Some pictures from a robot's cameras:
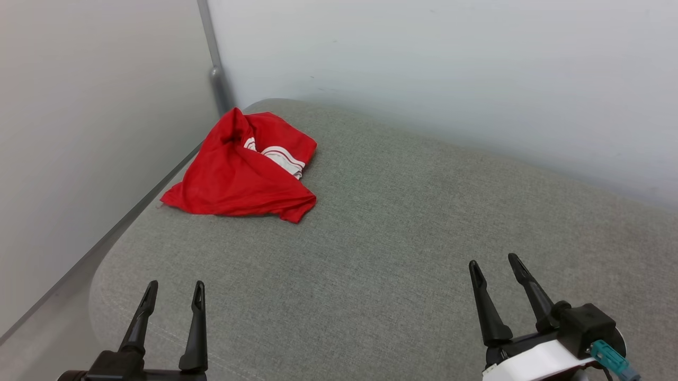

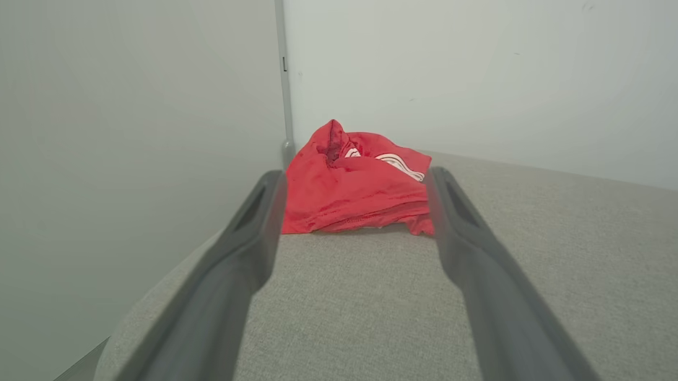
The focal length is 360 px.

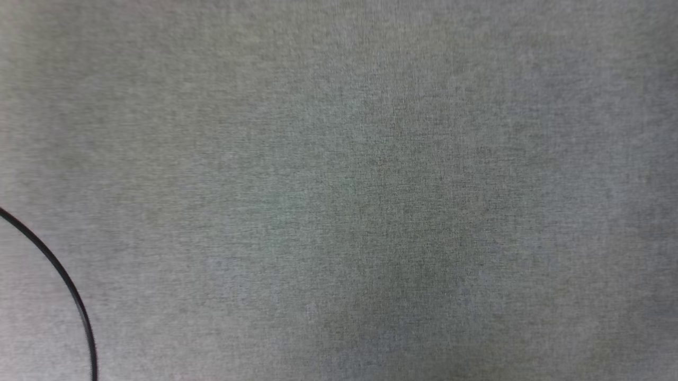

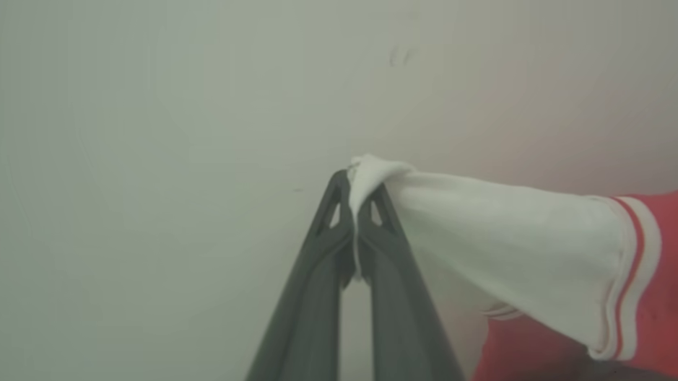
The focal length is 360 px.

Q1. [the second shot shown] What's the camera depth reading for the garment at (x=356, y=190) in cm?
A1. approx. 39.1 centimeters

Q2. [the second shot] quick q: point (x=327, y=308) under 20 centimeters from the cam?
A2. no

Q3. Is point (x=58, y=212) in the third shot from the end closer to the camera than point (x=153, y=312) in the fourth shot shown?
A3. no

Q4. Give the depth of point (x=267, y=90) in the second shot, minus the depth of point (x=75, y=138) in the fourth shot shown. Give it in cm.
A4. 56.3 centimeters

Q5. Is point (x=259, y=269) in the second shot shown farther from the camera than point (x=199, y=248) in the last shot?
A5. no

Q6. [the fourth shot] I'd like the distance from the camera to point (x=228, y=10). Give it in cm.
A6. approx. 24.4 centimeters

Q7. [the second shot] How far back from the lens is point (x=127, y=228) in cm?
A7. approx. 61.9 centimeters

